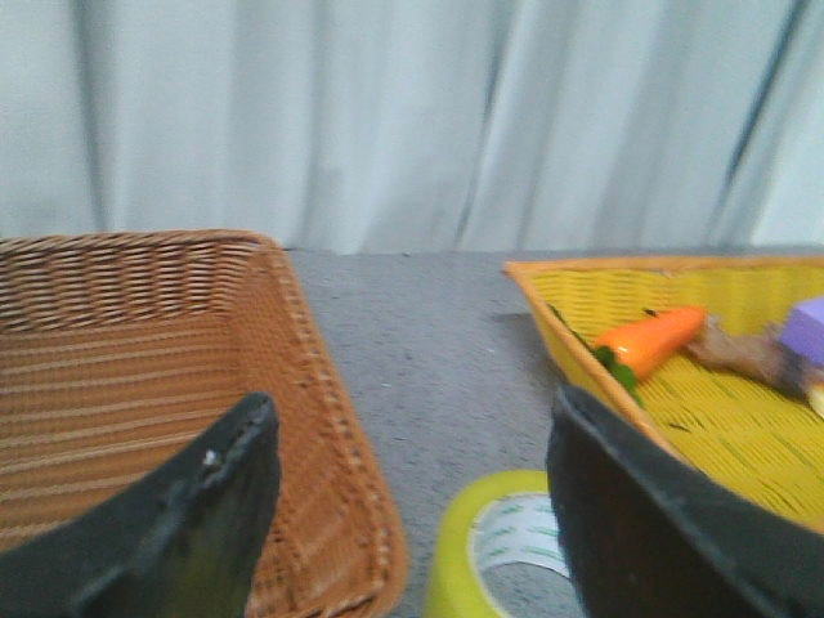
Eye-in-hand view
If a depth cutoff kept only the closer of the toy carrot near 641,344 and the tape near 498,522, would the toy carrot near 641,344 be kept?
no
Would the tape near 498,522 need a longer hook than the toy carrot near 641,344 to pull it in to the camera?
no
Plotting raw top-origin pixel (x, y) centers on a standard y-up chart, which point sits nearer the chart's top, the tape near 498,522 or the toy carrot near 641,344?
the tape
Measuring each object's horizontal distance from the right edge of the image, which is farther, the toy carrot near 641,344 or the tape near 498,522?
the tape
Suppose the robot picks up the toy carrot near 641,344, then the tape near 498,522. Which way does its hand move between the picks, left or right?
left
